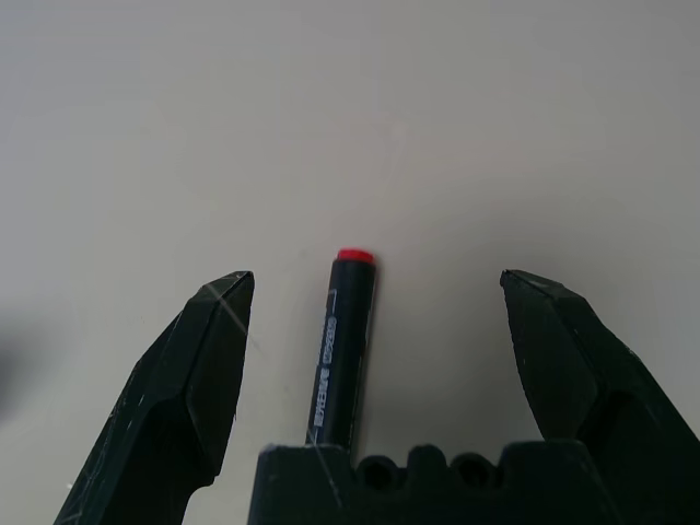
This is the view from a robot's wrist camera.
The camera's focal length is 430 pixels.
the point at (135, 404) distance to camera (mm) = 72
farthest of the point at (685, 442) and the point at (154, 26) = point at (154, 26)
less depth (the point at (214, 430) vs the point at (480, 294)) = point at (214, 430)
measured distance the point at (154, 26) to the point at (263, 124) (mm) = 103
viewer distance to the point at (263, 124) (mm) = 219
